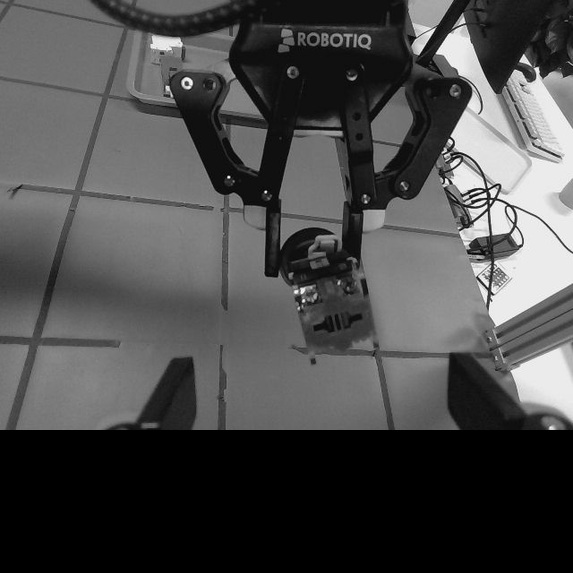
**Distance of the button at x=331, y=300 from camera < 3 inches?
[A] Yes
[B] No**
B

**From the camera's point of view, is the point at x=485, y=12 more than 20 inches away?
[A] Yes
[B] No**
A

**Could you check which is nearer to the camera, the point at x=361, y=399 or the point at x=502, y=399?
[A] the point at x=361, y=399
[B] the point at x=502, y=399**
B

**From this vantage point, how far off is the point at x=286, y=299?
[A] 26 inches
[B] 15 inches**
A

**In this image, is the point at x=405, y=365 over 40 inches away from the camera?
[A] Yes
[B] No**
B

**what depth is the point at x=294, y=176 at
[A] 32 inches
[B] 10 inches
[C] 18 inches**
A

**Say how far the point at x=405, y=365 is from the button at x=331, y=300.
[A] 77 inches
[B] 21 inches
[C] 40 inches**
B

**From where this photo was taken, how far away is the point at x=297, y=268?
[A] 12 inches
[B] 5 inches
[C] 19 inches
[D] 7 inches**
D

